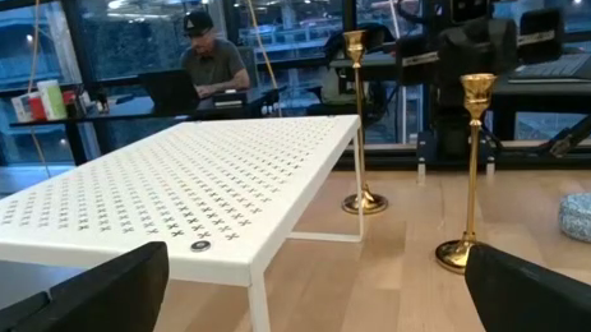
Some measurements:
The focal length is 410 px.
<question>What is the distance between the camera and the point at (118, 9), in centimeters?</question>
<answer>334.4 cm</answer>
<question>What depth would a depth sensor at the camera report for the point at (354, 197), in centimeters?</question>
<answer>64.4 cm</answer>
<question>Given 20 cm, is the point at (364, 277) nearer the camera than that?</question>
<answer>no</answer>
